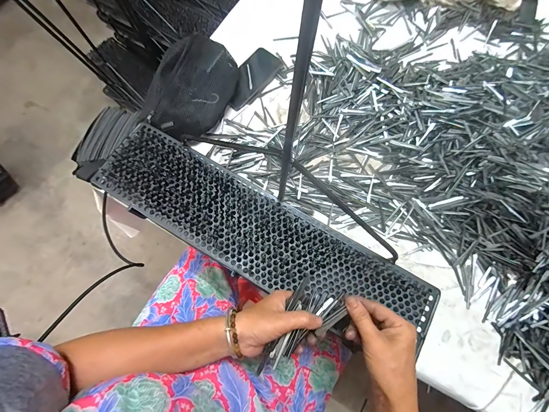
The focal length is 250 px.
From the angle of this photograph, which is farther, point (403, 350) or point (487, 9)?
point (487, 9)

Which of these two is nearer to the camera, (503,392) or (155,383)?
(155,383)

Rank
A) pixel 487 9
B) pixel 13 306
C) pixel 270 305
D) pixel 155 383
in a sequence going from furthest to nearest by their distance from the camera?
pixel 13 306, pixel 487 9, pixel 270 305, pixel 155 383

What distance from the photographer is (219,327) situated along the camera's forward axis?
317 millimetres

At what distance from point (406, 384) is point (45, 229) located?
1389 mm

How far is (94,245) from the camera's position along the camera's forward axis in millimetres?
1090

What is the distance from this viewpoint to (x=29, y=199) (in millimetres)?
1138

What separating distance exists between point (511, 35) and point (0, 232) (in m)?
1.92

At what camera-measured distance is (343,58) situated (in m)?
0.62

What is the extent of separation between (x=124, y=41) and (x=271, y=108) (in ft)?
3.29

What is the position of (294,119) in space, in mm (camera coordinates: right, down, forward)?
(19, -78, 224)

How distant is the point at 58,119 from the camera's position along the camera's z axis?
4.231ft

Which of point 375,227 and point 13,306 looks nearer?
point 375,227

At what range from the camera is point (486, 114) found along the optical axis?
0.48m

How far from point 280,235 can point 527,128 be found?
49.4cm

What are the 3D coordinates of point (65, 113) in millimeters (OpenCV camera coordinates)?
(-1049, -467, 1296)

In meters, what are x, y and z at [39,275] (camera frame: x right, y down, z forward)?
(-0.957, 0.284, 1.053)

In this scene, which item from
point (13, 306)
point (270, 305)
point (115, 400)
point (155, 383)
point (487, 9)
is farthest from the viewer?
point (13, 306)

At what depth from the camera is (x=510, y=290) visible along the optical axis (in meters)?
0.46

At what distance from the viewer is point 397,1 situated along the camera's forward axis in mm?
662

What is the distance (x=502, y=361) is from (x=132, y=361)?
1.954ft

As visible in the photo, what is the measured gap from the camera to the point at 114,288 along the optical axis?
3.427ft

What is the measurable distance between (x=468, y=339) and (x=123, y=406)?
1.756ft
